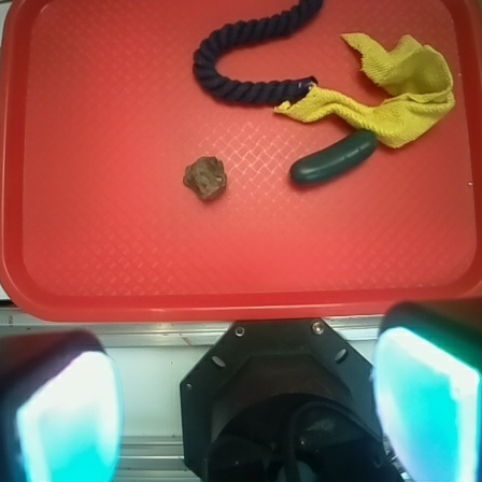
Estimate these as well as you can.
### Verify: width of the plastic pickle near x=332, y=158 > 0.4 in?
Yes

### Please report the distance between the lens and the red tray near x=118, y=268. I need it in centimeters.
It's roughly 28.6 cm from the lens.

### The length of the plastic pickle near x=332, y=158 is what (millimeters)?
It measures roughly 74 mm.

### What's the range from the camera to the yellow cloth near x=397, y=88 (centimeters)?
Its depth is about 28.6 cm.

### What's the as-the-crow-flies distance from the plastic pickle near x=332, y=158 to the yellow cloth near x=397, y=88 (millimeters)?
84 mm or so.

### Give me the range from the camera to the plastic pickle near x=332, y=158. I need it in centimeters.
Looks like 27.3 cm.

